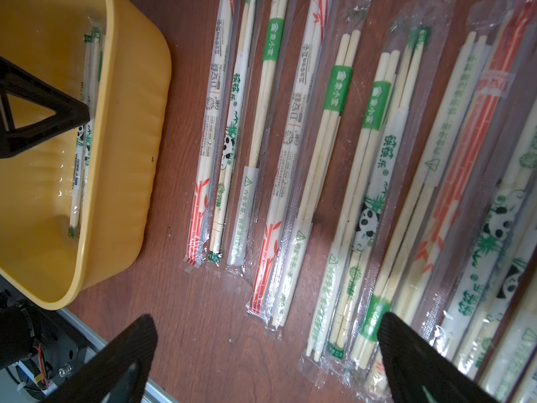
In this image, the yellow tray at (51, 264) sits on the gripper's left.
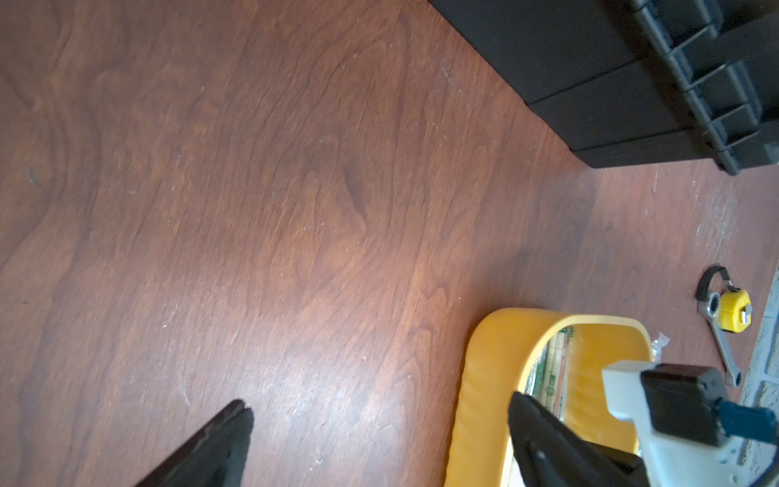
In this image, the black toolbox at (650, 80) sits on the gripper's right.
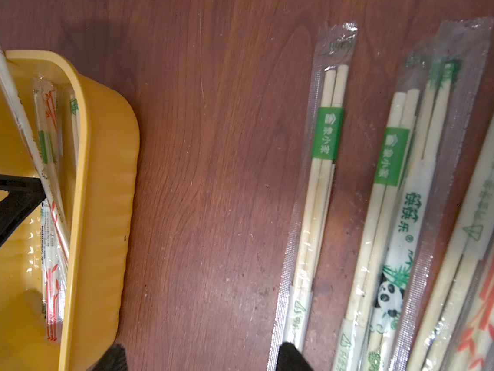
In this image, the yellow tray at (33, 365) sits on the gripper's left.
